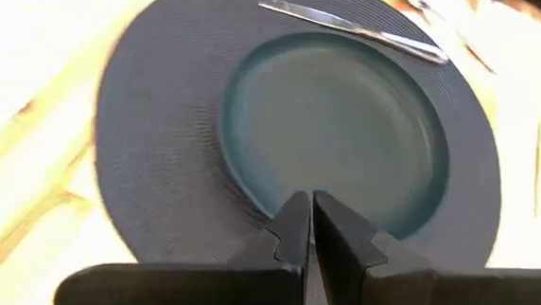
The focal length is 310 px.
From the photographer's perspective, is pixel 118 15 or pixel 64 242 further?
pixel 118 15

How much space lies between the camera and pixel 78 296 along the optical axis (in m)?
0.034

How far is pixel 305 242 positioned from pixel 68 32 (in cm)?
28.3

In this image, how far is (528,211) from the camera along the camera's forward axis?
29.3cm

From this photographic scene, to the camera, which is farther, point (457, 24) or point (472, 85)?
point (457, 24)

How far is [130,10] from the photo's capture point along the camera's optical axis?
0.927 ft

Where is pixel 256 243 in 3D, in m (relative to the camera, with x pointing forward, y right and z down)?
(0.067, -0.003, 0.020)

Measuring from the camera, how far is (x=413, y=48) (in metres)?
0.351

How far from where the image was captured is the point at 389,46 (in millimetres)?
344

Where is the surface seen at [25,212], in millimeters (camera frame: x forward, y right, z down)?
(194, -155, 38)

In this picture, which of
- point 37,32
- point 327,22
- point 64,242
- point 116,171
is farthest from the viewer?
point 327,22

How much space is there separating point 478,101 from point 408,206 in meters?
0.184

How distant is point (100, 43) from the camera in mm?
258

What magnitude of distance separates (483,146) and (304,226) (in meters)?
0.321

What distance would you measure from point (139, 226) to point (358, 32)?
0.961 ft

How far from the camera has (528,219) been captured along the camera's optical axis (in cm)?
28.9

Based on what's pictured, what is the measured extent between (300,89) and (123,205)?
0.173 m

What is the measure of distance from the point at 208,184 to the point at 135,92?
0.314ft

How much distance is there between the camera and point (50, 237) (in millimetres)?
191

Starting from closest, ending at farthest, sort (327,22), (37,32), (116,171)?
(116,171)
(37,32)
(327,22)

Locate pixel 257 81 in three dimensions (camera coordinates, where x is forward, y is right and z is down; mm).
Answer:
(263, -11, -60)

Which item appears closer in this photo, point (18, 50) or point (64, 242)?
point (64, 242)

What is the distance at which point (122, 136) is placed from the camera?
8.97 inches
